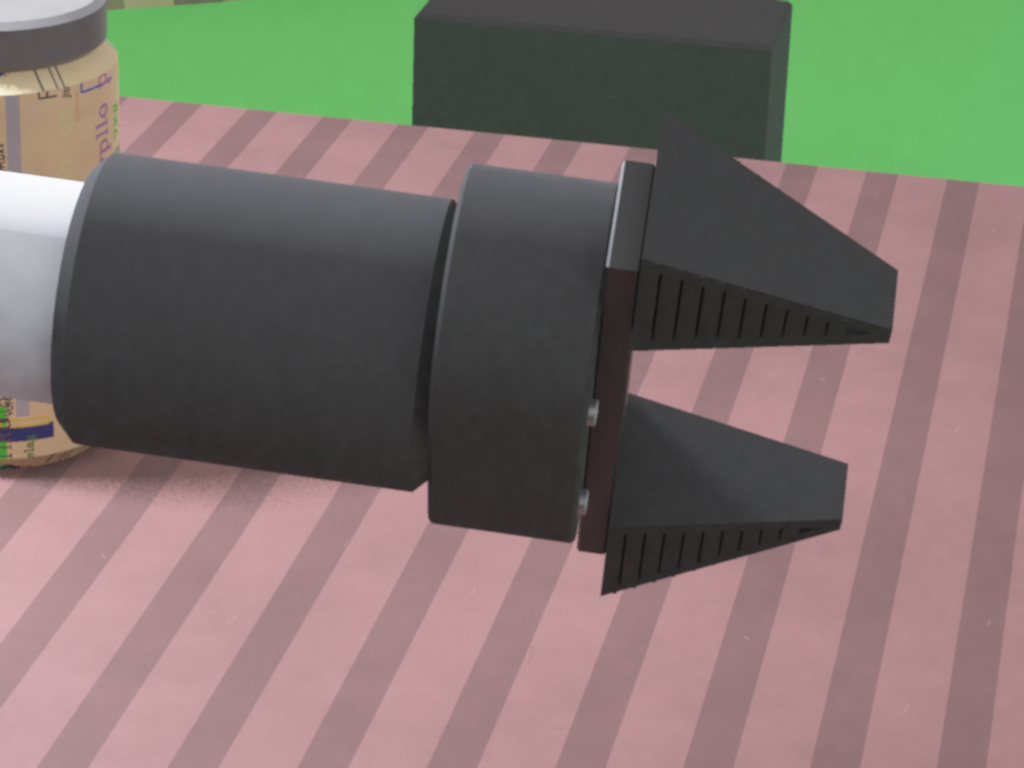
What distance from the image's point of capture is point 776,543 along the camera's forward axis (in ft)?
1.985

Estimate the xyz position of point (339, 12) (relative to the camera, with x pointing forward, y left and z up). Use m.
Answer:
(4.421, 0.249, 0.537)

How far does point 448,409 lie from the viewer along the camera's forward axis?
1.791 feet

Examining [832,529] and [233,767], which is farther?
[233,767]

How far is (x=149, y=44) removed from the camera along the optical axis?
13.945 ft

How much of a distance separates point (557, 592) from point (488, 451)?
1.011 feet

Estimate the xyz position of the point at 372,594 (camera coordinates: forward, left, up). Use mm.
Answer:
(855, 39, -59)

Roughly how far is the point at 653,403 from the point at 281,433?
0.088 m

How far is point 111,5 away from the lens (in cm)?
439.1

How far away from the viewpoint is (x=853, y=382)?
100.3cm

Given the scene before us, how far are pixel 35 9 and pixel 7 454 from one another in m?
0.134

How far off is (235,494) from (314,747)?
149mm

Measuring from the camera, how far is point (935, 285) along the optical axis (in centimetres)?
108.5

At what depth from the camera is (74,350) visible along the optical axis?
55.4 centimetres

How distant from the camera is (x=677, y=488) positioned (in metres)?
0.601

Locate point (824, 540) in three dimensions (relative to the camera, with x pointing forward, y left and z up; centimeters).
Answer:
(89.6, -9.2, -4.6)

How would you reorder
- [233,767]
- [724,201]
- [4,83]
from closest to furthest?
[724,201], [233,767], [4,83]

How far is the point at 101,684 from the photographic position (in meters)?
0.803

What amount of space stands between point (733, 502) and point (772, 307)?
80mm

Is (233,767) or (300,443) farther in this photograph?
(233,767)

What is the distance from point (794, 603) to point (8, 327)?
35.1cm

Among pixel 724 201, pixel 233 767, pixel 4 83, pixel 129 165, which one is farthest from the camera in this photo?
pixel 4 83

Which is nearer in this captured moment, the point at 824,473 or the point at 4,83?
the point at 824,473
